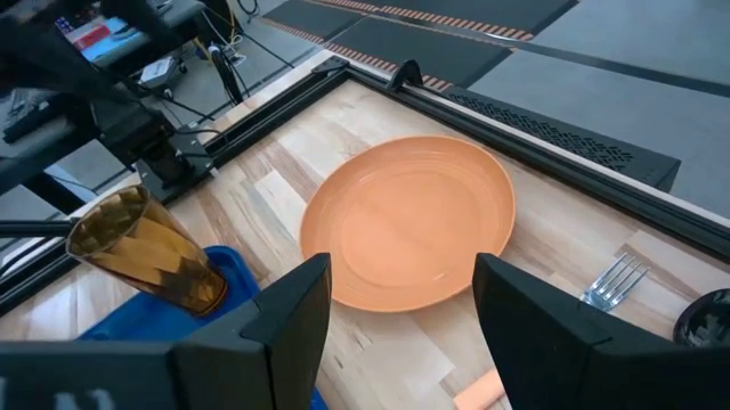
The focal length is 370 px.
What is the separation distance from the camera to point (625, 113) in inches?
64.77

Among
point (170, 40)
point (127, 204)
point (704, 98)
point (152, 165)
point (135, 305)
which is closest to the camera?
point (170, 40)

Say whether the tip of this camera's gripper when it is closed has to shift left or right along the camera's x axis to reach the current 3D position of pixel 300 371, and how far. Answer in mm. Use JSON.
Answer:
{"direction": "left", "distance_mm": 25}

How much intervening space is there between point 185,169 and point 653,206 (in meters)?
0.658

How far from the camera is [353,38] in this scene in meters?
3.214

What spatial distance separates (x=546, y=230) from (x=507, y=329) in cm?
33.8

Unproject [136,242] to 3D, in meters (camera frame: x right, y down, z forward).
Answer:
(-0.218, 0.031, 0.346)

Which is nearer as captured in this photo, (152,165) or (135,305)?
(135,305)

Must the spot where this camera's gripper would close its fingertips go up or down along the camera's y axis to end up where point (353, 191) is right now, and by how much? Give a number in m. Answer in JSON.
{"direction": "up", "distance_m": 0.041}

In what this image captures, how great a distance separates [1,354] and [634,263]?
0.412 m

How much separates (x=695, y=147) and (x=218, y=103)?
2.903 m

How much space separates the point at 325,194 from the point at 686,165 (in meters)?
1.529

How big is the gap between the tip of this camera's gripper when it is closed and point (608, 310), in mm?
295

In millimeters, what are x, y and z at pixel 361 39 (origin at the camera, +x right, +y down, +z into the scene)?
(-70, -1441, 3150)

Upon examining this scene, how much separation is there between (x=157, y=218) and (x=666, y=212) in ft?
1.600

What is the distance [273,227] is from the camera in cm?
52.3

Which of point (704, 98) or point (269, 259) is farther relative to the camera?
point (704, 98)

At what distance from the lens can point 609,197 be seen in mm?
378

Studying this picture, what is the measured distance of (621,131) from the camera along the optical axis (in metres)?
1.581

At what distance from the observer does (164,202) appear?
623mm

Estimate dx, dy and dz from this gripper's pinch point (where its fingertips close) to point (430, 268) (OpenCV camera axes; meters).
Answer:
(0.055, 0.045, 0.292)

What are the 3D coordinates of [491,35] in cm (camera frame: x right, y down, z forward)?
(84.3, -120.1, 256.5)

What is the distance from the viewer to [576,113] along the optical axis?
1737 millimetres

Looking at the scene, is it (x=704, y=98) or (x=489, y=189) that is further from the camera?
(x=704, y=98)

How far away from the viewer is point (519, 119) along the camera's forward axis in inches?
34.85

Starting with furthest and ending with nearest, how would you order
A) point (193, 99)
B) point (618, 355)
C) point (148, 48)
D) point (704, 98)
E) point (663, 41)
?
point (193, 99)
point (663, 41)
point (704, 98)
point (148, 48)
point (618, 355)

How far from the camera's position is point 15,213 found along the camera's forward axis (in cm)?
212.3
